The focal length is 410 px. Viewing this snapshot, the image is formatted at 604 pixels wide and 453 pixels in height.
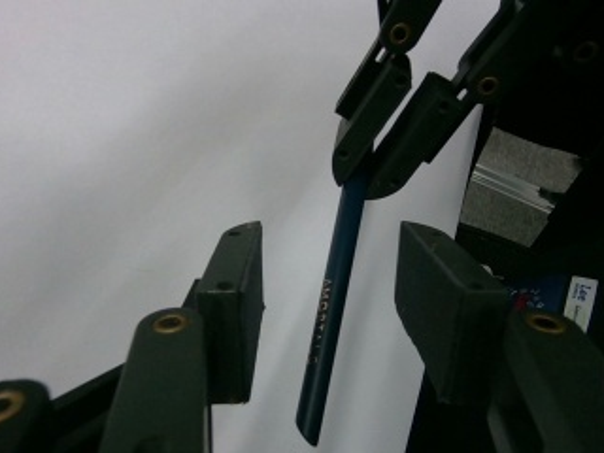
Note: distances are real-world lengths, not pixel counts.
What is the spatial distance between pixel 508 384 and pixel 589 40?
0.085m

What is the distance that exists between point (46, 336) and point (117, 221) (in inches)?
2.10

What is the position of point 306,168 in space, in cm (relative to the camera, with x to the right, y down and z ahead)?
(0.2, -3.1, 21.8)

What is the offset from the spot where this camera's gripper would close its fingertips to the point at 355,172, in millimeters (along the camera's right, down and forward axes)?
(8, -24, 15)

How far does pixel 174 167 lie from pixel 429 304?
0.497ft

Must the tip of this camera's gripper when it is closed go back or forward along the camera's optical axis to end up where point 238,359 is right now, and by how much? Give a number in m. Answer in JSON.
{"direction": "back", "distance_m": 0.040}

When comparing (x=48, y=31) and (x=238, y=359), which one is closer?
(x=238, y=359)

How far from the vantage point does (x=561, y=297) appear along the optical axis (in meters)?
0.234

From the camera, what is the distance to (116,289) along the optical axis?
15.7 cm

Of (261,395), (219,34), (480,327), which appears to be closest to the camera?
(480,327)

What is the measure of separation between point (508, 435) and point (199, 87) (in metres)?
0.226

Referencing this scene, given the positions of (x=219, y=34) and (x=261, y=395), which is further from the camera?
(x=219, y=34)

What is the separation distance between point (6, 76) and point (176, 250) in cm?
13.9

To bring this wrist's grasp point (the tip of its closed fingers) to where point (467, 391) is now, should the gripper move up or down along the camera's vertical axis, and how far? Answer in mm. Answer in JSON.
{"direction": "down", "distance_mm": 23}

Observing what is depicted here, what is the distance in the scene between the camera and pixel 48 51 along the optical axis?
8.98 inches

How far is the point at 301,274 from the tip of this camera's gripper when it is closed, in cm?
6.7

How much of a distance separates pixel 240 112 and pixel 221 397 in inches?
7.31

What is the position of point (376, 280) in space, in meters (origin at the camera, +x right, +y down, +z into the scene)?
(0.034, 0.024, 0.186)

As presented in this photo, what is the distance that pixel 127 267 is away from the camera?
0.163 meters

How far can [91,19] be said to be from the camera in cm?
25.3

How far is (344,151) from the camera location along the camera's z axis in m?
0.125

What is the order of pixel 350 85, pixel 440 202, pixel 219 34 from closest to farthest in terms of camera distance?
pixel 350 85 → pixel 440 202 → pixel 219 34

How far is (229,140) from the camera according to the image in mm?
218

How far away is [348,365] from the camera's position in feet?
0.522

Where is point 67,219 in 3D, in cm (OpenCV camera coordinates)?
(-9.8, -0.3, 16.9)

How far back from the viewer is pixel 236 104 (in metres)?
0.236

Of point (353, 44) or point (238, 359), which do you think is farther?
point (353, 44)
